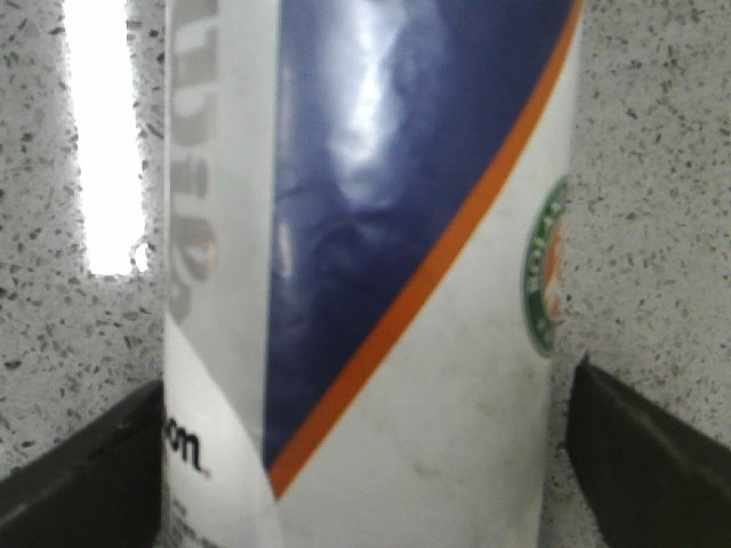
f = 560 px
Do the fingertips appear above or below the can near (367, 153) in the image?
below

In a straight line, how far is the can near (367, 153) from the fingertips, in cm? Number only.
6.4

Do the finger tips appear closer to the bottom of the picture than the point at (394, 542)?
no

